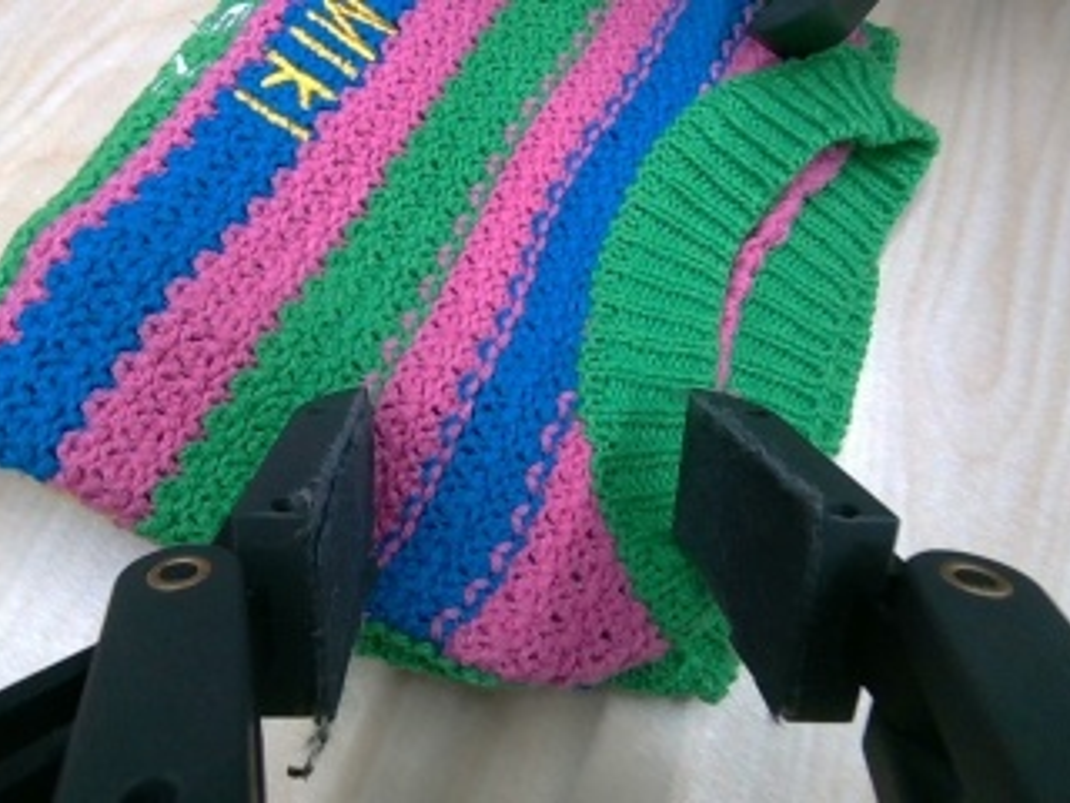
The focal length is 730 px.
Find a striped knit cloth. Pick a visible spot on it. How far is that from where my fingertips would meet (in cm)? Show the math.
Where the fingertips would meet: at (530, 443), depth ≈ 11.2 cm
Striped knit cloth: at (519, 212), depth ≈ 11.2 cm
Forward = object depth − fingertip depth = 11.2 − 11.2 = 0.0 cm
Right of the fingertips ≈ -0.2 cm
Down from the fingertips ≈ -3.6 cm
Total distance = √(forward² + right² + down²) = √(0.0² + (-0.2)² + (-3.6)²) = 3.6 cm
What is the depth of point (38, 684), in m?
0.061
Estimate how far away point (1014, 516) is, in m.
0.122
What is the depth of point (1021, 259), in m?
0.141
